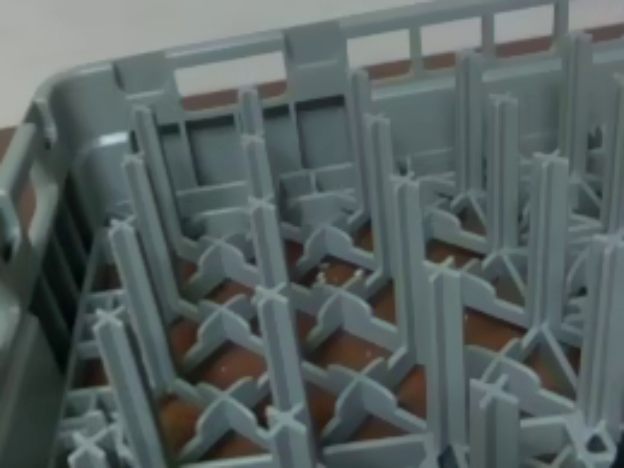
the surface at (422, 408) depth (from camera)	31.2 cm
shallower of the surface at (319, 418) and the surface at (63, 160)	The surface at (319, 418)
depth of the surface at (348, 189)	43.9 cm
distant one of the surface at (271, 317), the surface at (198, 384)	The surface at (198, 384)
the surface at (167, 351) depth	32.9 cm
